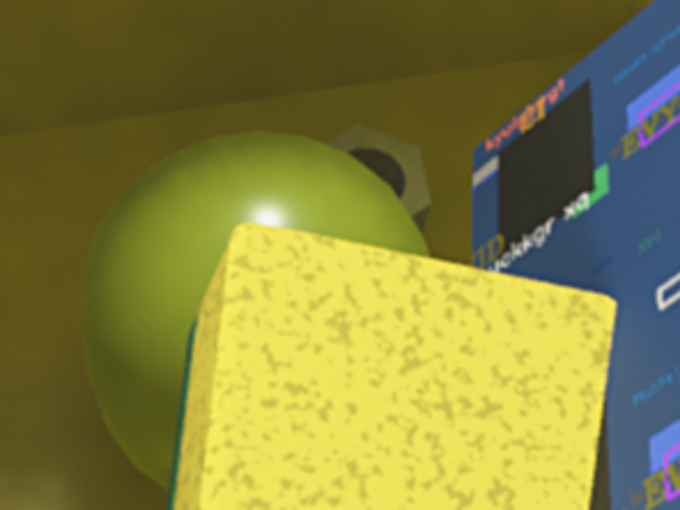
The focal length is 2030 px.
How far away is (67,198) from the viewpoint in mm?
457

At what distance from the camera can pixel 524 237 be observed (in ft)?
1.042

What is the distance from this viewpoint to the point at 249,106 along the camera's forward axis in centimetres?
47.5

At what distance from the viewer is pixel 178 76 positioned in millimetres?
460

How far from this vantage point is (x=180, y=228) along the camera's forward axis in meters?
0.374

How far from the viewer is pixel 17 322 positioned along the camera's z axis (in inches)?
17.33

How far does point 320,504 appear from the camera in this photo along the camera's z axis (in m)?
0.259

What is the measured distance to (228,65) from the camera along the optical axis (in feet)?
1.512

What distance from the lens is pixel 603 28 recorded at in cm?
48.7
